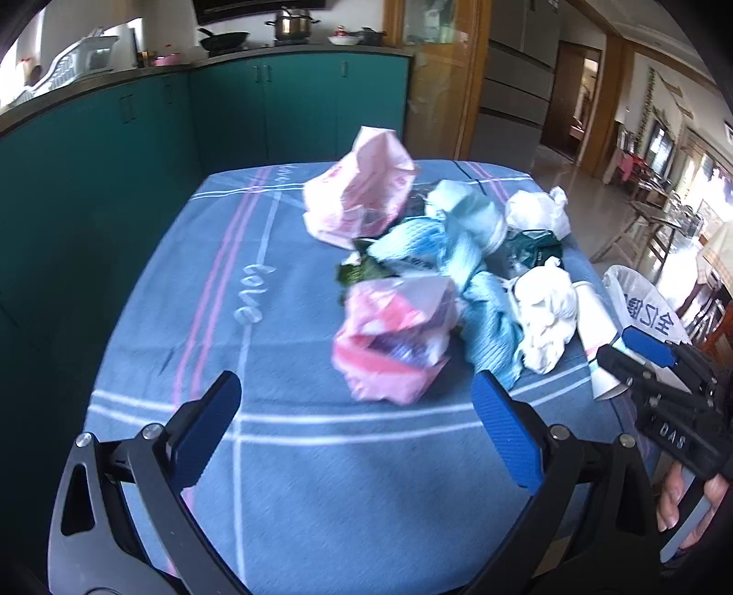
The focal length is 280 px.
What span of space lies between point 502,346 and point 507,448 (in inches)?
3.98

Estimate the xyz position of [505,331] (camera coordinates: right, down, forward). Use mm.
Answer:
(99, 24, 166)

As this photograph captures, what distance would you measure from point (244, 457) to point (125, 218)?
0.930 meters

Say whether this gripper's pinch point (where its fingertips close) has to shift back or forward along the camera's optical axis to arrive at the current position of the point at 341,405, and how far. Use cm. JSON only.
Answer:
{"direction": "forward", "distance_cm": 3.1}

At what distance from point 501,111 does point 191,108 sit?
189.3 cm

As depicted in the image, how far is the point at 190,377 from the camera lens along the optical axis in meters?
0.165

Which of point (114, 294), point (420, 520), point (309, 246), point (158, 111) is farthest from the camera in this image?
point (158, 111)

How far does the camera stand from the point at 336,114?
4.647 feet

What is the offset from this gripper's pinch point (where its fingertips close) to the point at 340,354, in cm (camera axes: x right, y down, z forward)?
(-0.8, -0.3, 1.8)

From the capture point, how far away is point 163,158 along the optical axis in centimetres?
91.0

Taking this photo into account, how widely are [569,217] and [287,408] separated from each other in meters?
2.112

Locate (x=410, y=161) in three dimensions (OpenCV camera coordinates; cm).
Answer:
(5.8, -14.0, 27.0)

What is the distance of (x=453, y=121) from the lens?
3.520 ft

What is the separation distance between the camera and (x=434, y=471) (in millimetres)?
133

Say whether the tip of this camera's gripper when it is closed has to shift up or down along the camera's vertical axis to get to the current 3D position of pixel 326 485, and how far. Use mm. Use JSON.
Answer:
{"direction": "down", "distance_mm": 69}

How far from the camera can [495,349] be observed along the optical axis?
0.165 meters

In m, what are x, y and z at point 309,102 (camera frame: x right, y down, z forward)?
(-0.260, -1.102, 1.328)

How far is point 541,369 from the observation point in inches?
6.43

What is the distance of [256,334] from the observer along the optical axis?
0.195m

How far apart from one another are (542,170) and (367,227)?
291.6 cm

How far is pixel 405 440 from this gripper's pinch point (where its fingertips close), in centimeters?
6.1

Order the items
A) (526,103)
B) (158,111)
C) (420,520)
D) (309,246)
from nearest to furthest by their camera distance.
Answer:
(420,520) → (309,246) → (158,111) → (526,103)

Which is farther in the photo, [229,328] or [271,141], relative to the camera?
[271,141]

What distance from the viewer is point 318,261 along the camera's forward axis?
0.255 meters

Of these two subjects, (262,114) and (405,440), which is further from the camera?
(262,114)

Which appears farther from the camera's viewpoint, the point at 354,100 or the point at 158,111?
the point at 354,100

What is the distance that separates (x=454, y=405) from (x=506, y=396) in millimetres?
83
